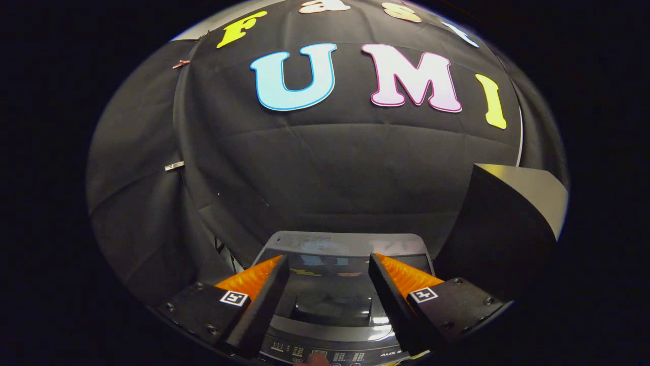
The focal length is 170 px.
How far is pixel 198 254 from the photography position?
670mm

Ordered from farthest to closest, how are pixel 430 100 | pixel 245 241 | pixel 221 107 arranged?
pixel 245 241, pixel 221 107, pixel 430 100

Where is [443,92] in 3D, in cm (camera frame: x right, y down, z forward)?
(39.1, -38.4, 36.9)

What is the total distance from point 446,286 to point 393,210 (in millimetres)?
580

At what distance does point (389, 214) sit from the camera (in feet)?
2.047

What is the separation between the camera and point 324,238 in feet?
1.197

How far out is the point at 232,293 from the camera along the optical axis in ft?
0.215

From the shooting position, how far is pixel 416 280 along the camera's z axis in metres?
0.087

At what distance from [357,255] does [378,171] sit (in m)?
0.347

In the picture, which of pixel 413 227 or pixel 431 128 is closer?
pixel 431 128

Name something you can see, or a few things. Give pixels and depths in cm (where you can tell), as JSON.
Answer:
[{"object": "washer", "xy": [345, 244], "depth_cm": 34.4}, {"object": "washing machine", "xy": [335, 305]}, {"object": "dark box", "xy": [503, 223]}]

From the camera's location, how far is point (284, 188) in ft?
2.085

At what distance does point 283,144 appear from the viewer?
1.806 ft

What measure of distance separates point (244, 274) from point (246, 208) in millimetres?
710

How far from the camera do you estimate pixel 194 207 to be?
0.670 m

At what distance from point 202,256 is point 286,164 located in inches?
32.82

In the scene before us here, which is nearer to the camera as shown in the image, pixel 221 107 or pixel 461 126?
pixel 461 126

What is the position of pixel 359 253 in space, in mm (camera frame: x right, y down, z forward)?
(62, 150, 313)
